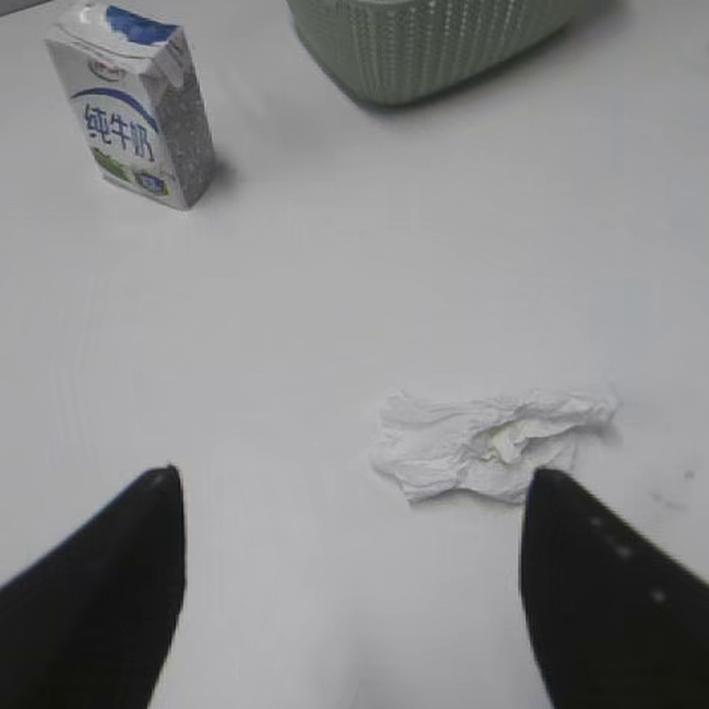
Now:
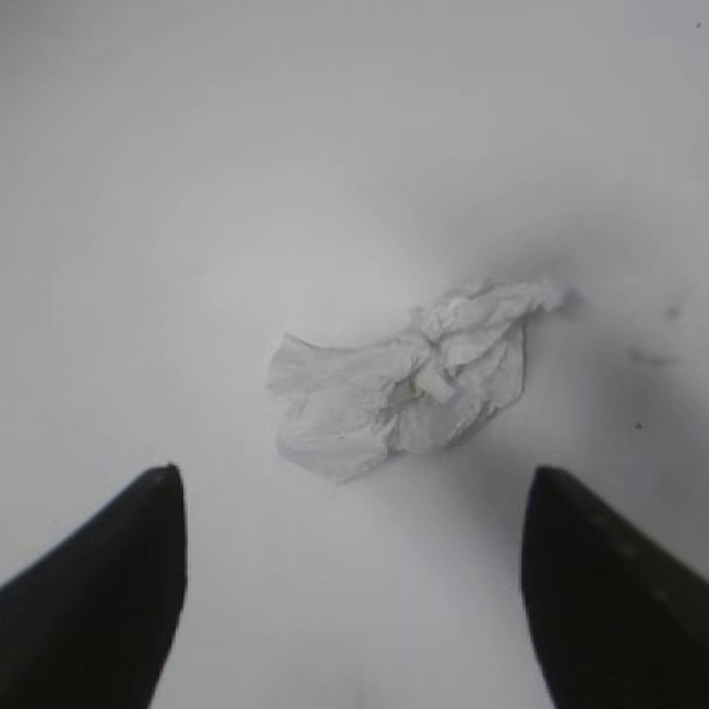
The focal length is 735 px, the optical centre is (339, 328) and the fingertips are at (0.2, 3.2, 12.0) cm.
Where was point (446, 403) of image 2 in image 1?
[511, 466]
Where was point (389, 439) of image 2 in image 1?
[460, 474]
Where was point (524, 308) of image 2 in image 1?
[588, 408]
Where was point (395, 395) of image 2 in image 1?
[475, 442]
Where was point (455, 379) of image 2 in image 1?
[522, 453]
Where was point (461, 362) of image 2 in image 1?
[532, 436]
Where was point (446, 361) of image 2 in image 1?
[518, 436]
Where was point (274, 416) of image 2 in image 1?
[373, 443]
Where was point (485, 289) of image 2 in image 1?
[561, 389]
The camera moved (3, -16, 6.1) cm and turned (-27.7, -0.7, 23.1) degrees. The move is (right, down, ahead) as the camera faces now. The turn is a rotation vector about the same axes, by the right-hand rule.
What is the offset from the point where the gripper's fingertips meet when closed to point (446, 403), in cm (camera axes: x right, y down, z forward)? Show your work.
Same point in image 1: (511, 466)
Lens distortion: small
Corrected for the turn = (511, 466) rotated by (27.7, 0.7, -23.1) degrees = (497, 25)
Shift in y = 25 - 403 = -378 px
Pixels from centre = 25 - 328 = -303 px
Depth = (focal length * move down - pixels from centre * move ahead) / shift = (735 * (-16) - (-303) * 6.1) / (-378) = (-11760 - (-1848.3)) / (-378) = -9911.7 / (-378) = 26.2 cm
Right of the camera = (x - centre x) * depth / focal length = (446 - 339) * 26.2 / 735 = 3.8 cm
Down from the camera = (y - centre y) * depth / focal length = (403 - 328) * 26.2 / 735 = 2.7 cm
Offset = (right, down, depth) - fingertips = (3.8, 2.7, 26.2) - (0.2, 3.2, 12.0) = (3.6, -0.5, 14.2) cm
Is that point where the fingertips would close? no
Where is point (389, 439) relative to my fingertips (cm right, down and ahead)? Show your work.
Same point in image 1: (460, 474)
Lens distortion: small
Corrected for the turn = (460, 474) rotated by (27.7, 0.7, -23.1) degrees = (450, 55)
Shift in y = 55 - 439 = -384 px
Pixels from centre = 55 - 328 = -273 px
Depth = (focal length * move down - pixels from centre * move ahead) / shift = (735 * (-16) - (-273) * 6.1) / (-384) = (-11760 - (-1665.3)) / (-384) = -10094.7 / (-384) = 26.3 cm
Right of the camera = (x - centre x) * depth / focal length = (389 - 339) * 26.3 / 735 = 1.8 cm
Down from the camera = (y - centre y) * depth / focal length = (439 - 328) * 26.3 / 735 = 4.0 cm
Offset = (right, down, depth) - fingertips = (1.8, 4.0, 26.3) - (0.2, 3.2, 12.0) = (1.6, 0.8, 14.3) cm
Is that point where the fingertips would close? no
